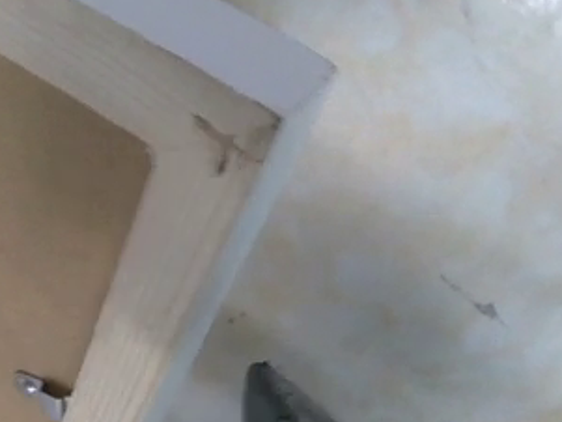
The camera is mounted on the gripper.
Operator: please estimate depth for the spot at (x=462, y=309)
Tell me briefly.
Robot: Around 0.257 m.
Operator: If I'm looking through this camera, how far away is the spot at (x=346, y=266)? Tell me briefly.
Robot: Roughly 0.255 m from the viewpoint.
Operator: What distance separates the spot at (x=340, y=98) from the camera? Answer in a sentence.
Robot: It's about 0.223 m away.
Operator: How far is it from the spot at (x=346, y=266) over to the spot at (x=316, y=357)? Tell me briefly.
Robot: Roughly 0.042 m in a straight line.
